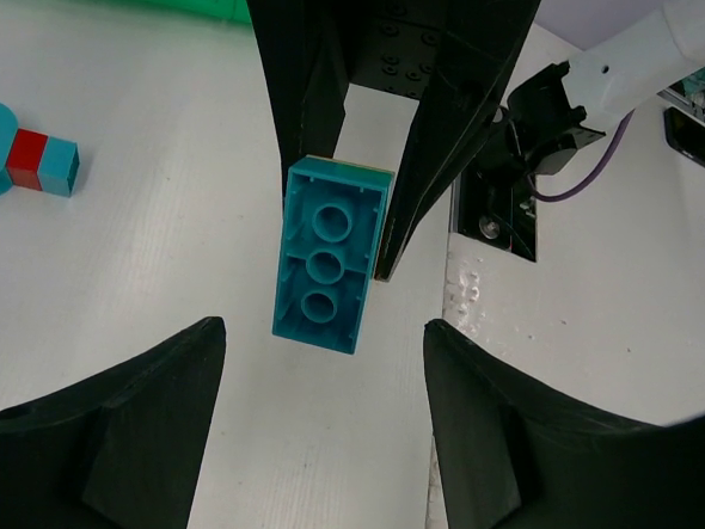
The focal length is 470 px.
more remote of pixel (620, 318) and pixel (130, 157):
pixel (620, 318)
more distant: pixel (124, 114) or pixel (473, 435):
pixel (124, 114)
pixel (198, 407) depth (from camera):
4.8 inches
distance from pixel (620, 318) to pixel (192, 73):
22.8 inches
true distance pixel (124, 114) to pixel (198, 407):
13.8 inches
Euclidean distance pixel (281, 385) to pixel (130, 157):
8.9 inches
